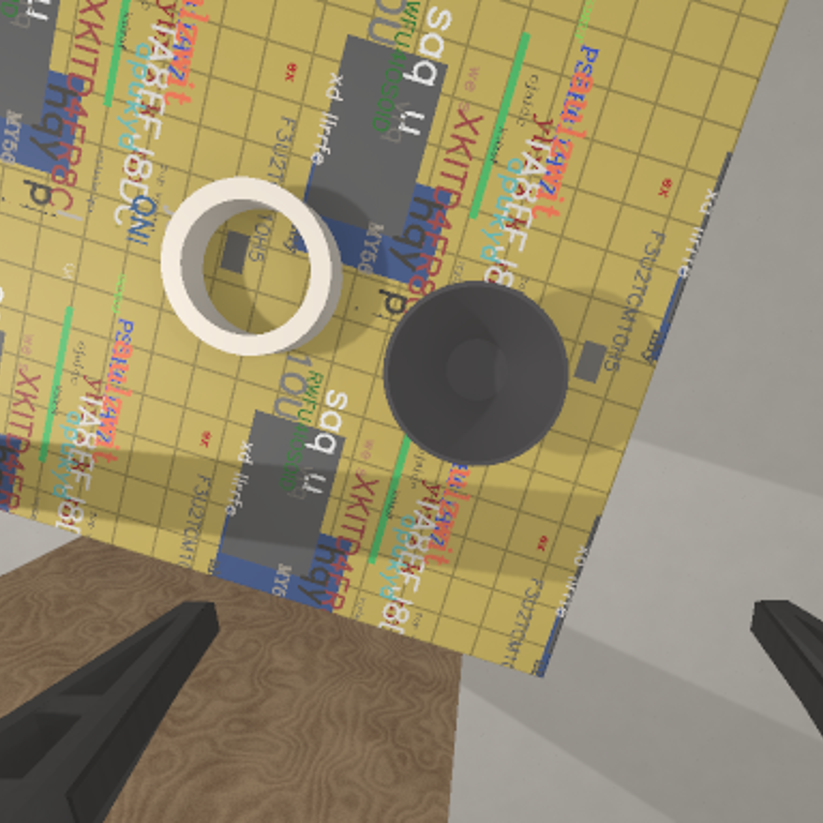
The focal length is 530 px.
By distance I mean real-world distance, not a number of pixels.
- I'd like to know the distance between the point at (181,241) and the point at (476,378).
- approximately 18.8 cm
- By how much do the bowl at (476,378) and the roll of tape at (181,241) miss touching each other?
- approximately 5.2 cm
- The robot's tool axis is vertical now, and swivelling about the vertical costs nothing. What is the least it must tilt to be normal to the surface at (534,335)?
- approximately 60°
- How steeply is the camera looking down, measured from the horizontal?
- approximately 78°
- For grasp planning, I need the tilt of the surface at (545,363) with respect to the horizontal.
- approximately 60°
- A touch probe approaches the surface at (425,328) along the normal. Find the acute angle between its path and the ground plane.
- approximately 30°
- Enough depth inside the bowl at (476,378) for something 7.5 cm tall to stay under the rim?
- no
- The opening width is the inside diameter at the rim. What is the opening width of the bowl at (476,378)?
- approximately 9.3 cm
